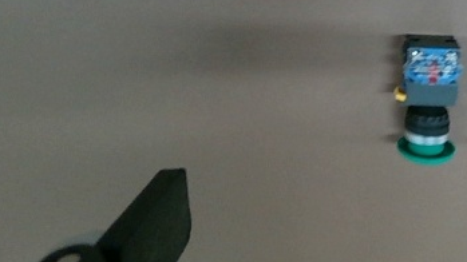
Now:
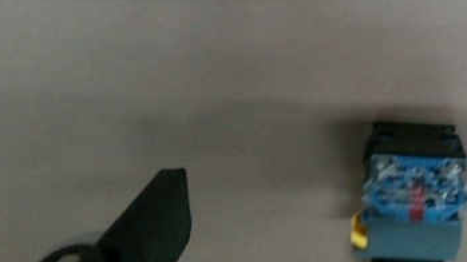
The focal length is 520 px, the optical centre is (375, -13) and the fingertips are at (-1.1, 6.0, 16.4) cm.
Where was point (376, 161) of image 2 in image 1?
[410, 51]
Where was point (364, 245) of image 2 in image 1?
[404, 99]
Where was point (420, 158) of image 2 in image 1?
[435, 48]
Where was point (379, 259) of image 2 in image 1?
[412, 107]
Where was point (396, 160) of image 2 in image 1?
[421, 50]
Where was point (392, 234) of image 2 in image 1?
[419, 92]
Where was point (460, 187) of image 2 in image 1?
[457, 65]
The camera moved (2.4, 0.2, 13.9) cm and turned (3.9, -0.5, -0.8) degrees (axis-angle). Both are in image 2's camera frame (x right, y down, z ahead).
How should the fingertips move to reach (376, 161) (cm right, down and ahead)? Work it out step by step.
In image 1: (410, 51)
Lens distortion: small
With the camera's turn undone = (410, 51) rotated by (-3.9, 0.5, 0.8) degrees = (414, 88)
Parallax in y = 88 - 161 = -73 px
Pixels from centre = 88 - (-13) = 101 px
Depth = (focal length * move down - pixels from centre * move ahead) / parallax = (520 * 0.2 - 101 * 13.9) / (-73) = (104 - 1403.9) / (-73) = -1299.9 / (-73) = 17.8 cm
Right of the camera = (x - centre x) * depth / focal length = (376 - 375) * 17.8 / 520 = 0.0 cm
Down from the camera = (y - centre y) * depth / focal length = (161 - (-13)) * 17.8 / 520 = 6.0 cm
Offset = (right, down, depth) - fingertips = (0.0, 6.0, 17.8) - (-1.1, 6.0, 16.4) = (1.1, 0.0, 1.4) cm
Would the fingertips close on that exact spot? maybe
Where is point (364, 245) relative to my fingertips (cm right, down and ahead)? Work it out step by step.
In image 1: (404, 99)
Lens distortion: small
With the camera's turn undone = (404, 99) rotated by (-3.9, 0.5, 0.8) degrees = (407, 137)
Parallax in y = 137 - 245 = -108 px
Pixels from centre = 137 - (-13) = 150 px
Depth = (focal length * move down - pixels from centre * move ahead) / parallax = (520 * 0.2 - 150 * 13.9) / (-108) = (104 - 2085) / (-108) = -1981 / (-108) = 18.3 cm
Right of the camera = (x - centre x) * depth / focal length = (364 - 375) * 18.3 / 520 = -0.4 cm
Down from the camera = (y - centre y) * depth / focal length = (245 - (-13)) * 18.3 / 520 = 9.1 cm
Offset = (right, down, depth) - fingertips = (-0.4, 9.1, 18.3) - (-1.1, 6.0, 16.4) = (0.7, 3.1, 1.9) cm
Would the fingertips close on that exact spot? no
